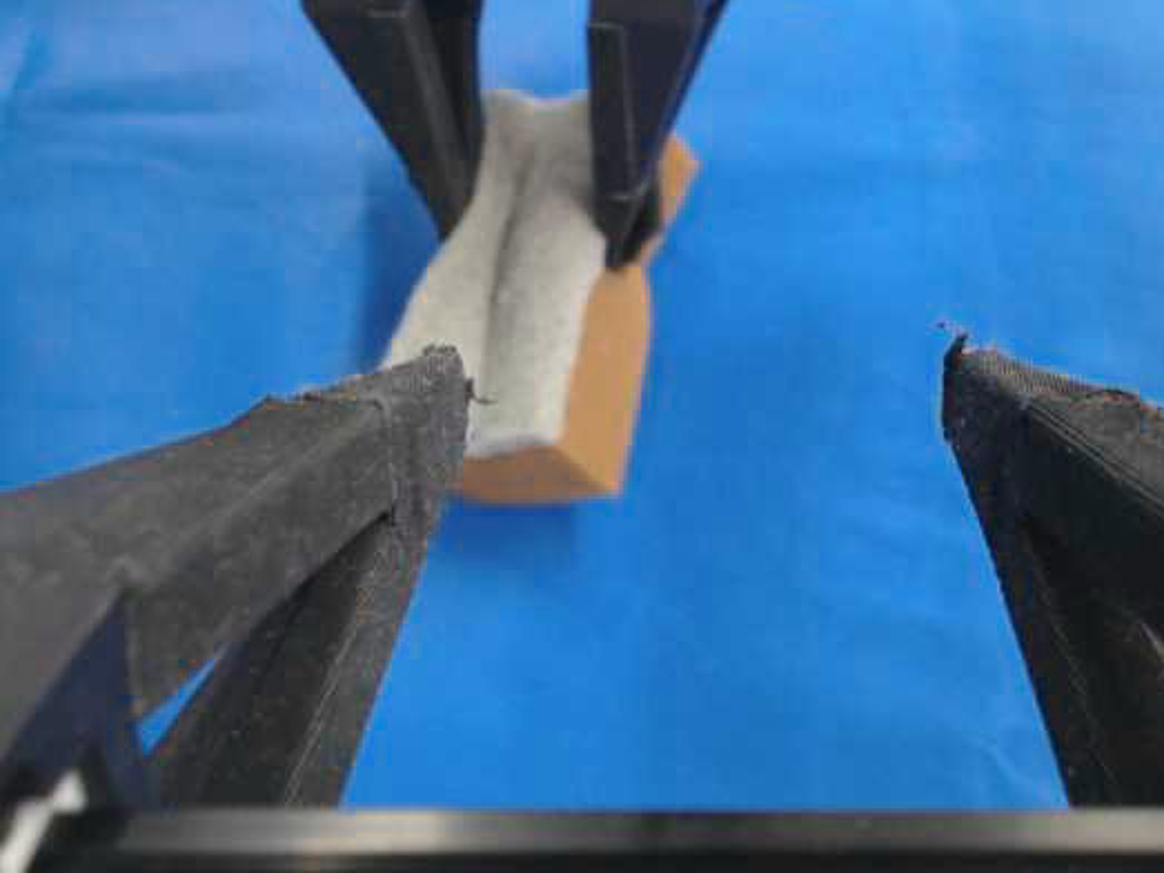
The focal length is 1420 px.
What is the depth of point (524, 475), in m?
0.29
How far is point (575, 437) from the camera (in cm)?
28.5
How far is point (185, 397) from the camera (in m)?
0.35
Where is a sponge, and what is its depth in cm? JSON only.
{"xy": [550, 328], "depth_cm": 29.2}
